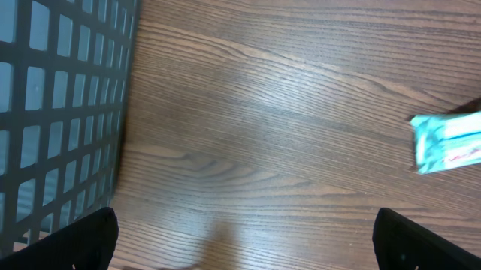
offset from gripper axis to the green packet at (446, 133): Right by 0.291 meters, down by 0.076 meters.
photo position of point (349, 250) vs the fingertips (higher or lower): Lower.
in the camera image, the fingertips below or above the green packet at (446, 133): Below.
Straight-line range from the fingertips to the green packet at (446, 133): 0.384 meters.
